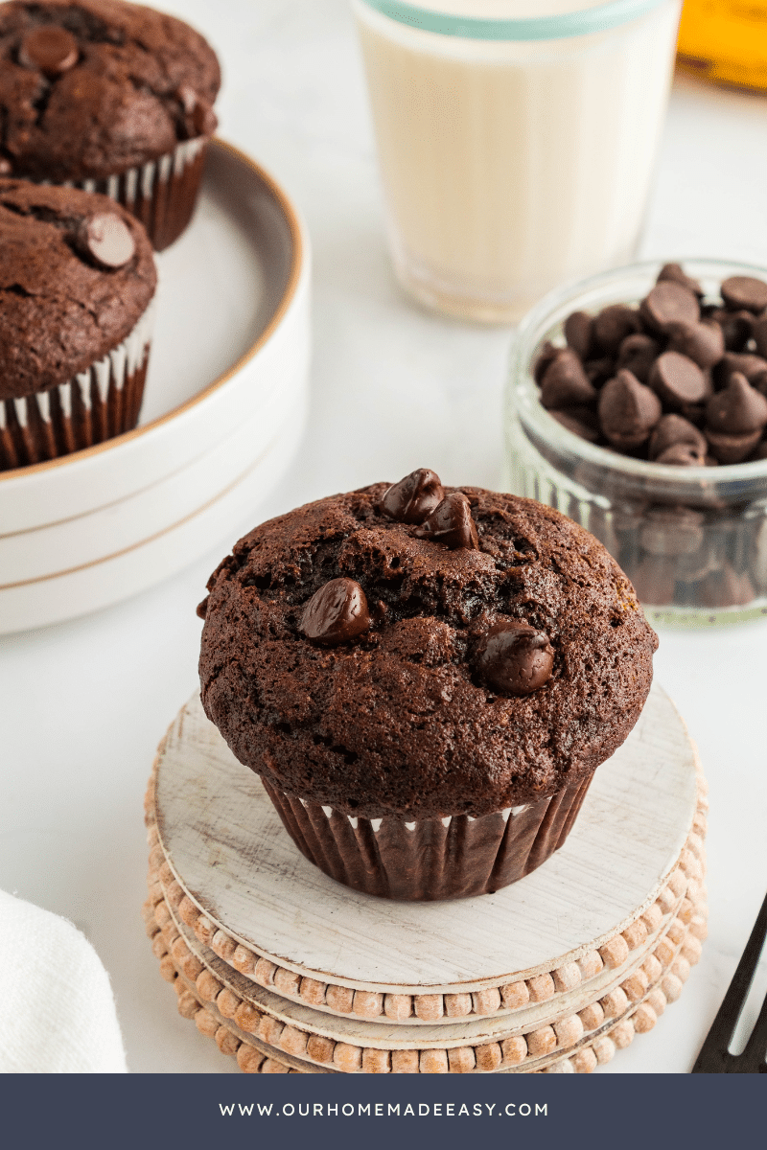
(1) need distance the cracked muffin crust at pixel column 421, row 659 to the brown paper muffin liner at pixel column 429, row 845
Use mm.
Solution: Approx. 36 millimeters
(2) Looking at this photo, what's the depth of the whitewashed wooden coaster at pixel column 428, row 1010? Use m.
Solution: Approx. 0.326 meters
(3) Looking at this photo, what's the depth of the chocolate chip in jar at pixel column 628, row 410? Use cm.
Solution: Approx. 41.9 centimeters
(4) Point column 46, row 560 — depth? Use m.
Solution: Approx. 0.411 meters
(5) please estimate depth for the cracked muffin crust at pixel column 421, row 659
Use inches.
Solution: Approx. 12.5 inches
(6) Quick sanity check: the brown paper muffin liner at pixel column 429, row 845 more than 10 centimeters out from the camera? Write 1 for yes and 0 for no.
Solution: 1
